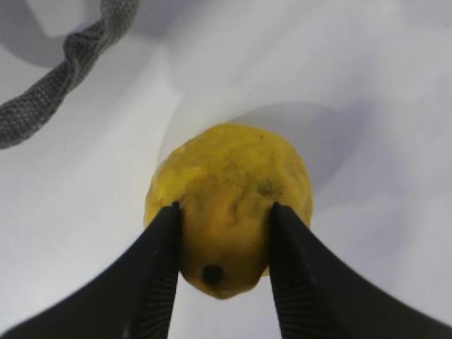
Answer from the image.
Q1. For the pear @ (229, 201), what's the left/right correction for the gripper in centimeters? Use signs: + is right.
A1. 0.2

